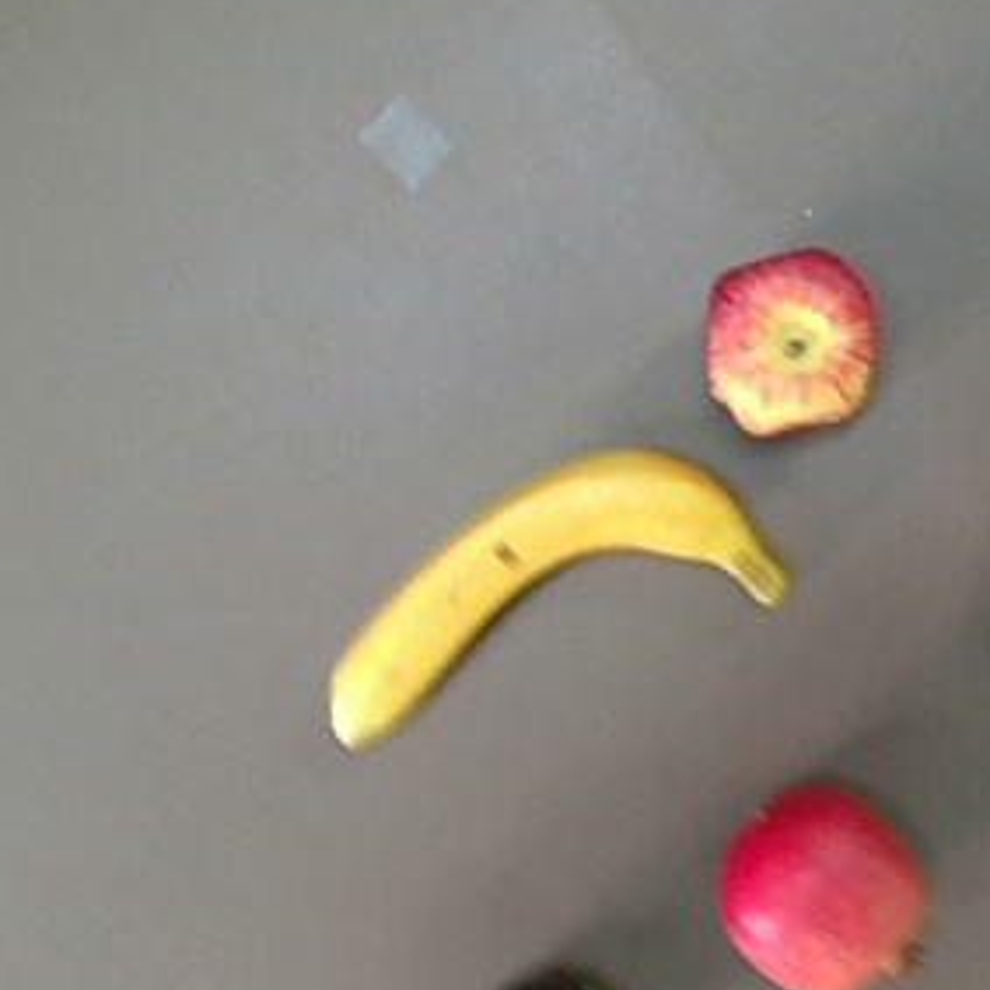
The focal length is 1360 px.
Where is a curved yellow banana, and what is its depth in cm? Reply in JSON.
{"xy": [620, 498], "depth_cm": 52.5}
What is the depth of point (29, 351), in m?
0.543
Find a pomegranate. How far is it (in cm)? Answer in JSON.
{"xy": [820, 890], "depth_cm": 50.4}
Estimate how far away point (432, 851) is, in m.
0.568
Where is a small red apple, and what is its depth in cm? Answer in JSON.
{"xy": [792, 313], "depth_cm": 48.4}
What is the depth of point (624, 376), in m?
0.545
